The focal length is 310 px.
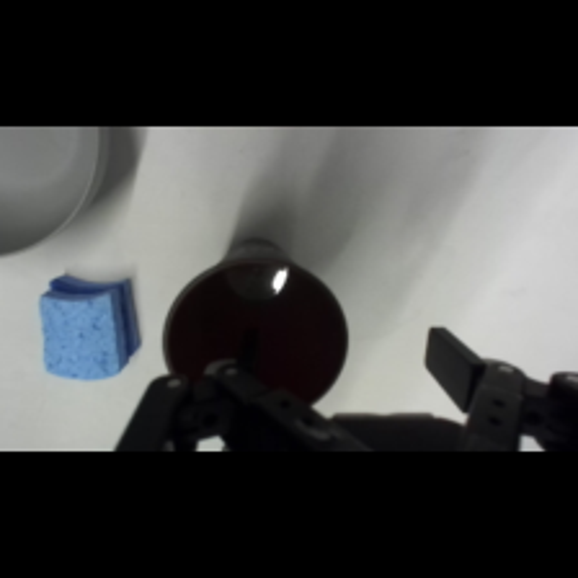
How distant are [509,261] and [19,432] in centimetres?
51.7

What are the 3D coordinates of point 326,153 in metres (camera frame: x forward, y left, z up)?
(0.253, -0.029, 0.113)

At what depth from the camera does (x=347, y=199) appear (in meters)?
0.266

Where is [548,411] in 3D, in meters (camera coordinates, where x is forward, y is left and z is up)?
(0.103, -0.085, -0.039)

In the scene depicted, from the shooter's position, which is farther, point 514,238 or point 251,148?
point 514,238

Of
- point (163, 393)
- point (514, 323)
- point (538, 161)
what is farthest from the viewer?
point (514, 323)

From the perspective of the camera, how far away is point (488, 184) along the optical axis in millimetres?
272

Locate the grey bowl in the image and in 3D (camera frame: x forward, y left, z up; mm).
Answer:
(45,181), at (241, 189, 86)

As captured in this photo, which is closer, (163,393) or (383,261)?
(163,393)

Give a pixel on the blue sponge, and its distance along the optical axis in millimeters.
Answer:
[86,326], 241 millimeters

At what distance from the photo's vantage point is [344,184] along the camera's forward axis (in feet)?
0.859

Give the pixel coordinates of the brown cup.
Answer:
(259, 334)

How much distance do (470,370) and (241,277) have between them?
7.79 inches

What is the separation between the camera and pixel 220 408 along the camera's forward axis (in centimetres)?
9.9

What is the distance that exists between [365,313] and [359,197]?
110mm

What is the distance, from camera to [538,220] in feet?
0.941

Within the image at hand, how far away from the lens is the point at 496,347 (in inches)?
13.04

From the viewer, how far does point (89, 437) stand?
1.075 feet

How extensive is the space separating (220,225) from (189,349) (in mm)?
123

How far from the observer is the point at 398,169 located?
0.261 metres
